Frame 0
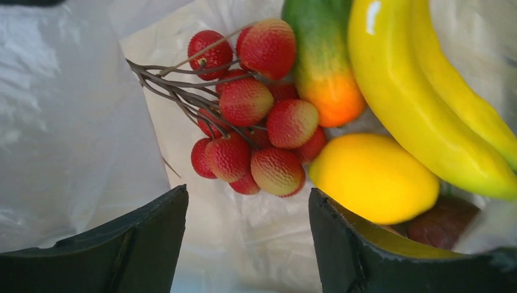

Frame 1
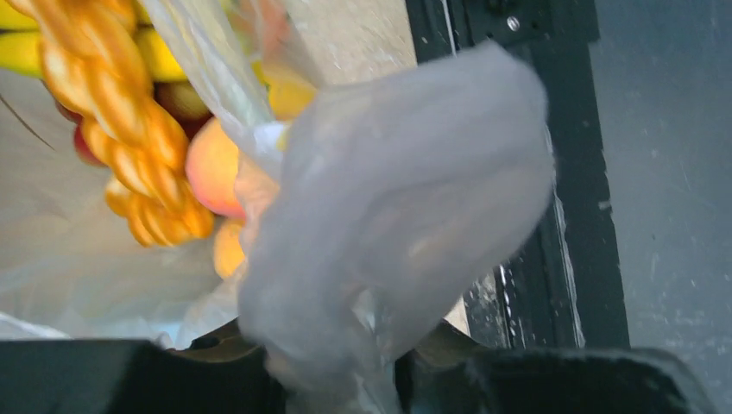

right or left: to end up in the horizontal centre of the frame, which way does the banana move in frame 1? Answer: right
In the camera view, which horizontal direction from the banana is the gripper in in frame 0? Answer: left
